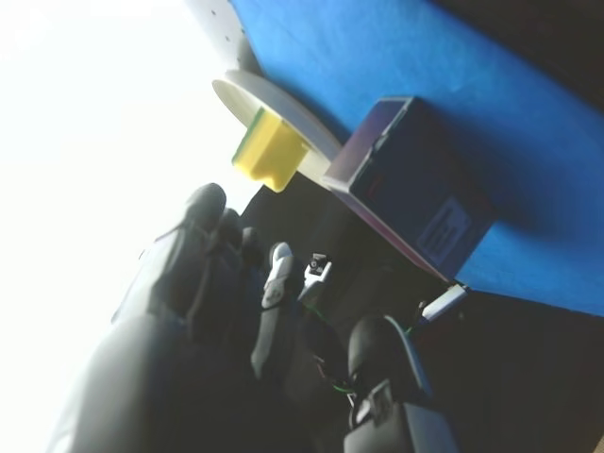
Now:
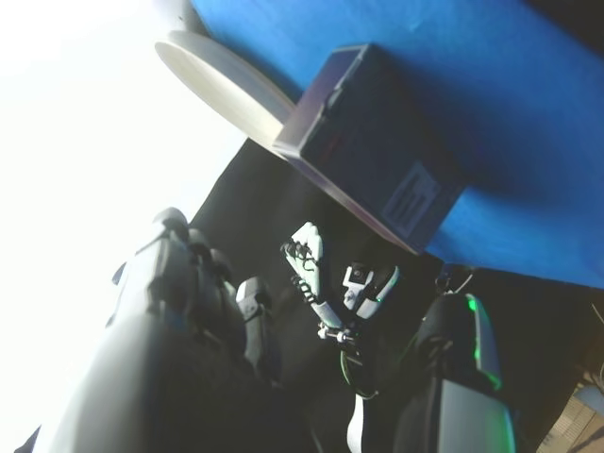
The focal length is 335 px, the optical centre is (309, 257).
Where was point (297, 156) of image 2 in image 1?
[346, 191]
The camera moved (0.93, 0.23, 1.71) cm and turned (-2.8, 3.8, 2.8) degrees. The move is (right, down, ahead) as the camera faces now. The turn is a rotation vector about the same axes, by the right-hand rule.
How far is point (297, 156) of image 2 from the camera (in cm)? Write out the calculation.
Match in image 1: (346, 191)
Lens distortion: small
Without the rotation = (346, 191) rotated by (2.8, -3.8, -2.8) degrees = (320, 173)
Disparity in x = 320 - 297 = 23 px
Pixels from centre = 320 - 309 = 11 px
Depth = (focal length * move right - pixels from centre * move ahead) / disparity = (335 * 0.93 - 11 * 1.71) / 23 = (311.55 - 18.81) / 23 = 292.74 / 23 = 12.7 cm
